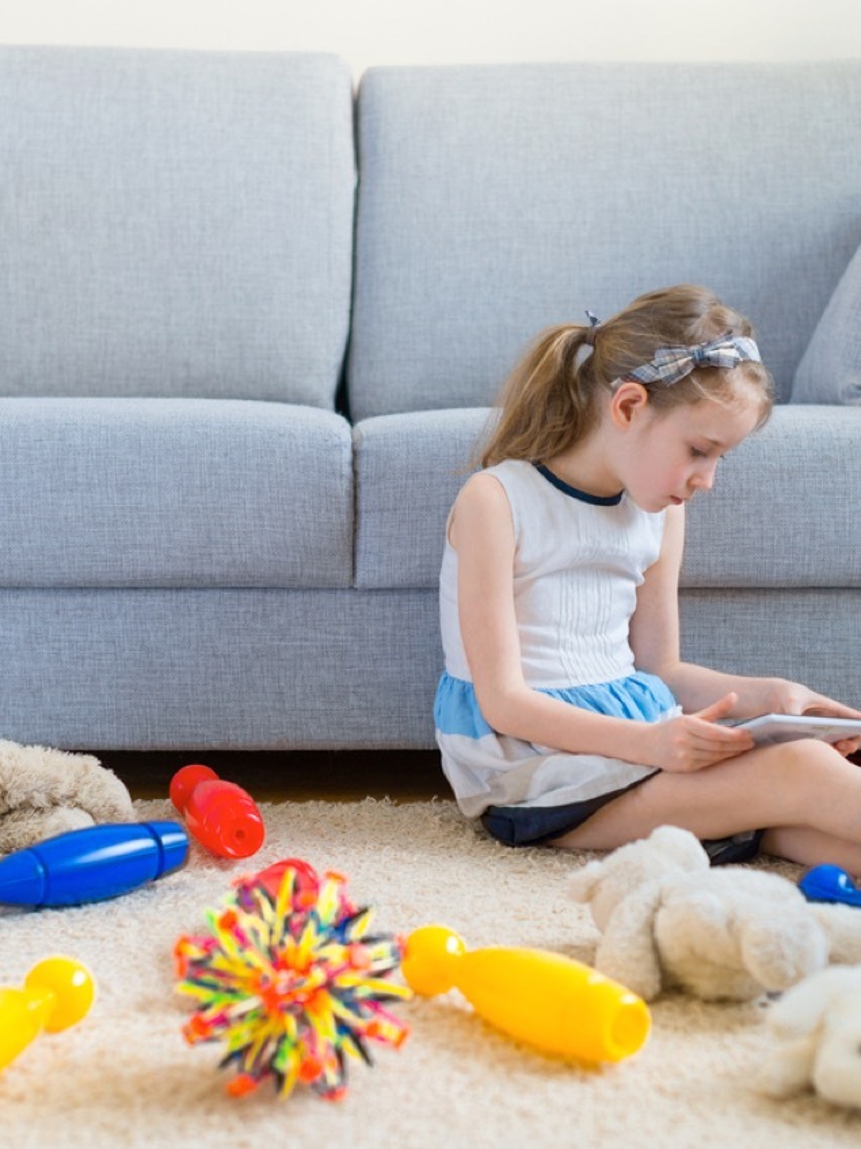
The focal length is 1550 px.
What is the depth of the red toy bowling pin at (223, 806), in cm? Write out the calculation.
Edges: (177, 771), (257, 851)
Real size ~ 11.1 cm
Apparent size = sqrt((257 - 177)**2 + (851 - 771)**2) = 113 px
Distance = focal length * real size / apparent size = 1550 * 11.1 / 113 = 152.3 cm
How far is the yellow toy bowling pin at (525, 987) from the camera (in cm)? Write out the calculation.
Edges: (402, 954), (647, 1036)
Real size ~ 17.1 cm
Apparent size = sqrt((647 - 402)**2 + (1036 - 954)**2) = 258 px
Distance = focal length * real size / apparent size = 1550 * 17.1 / 258 = 102.7 cm
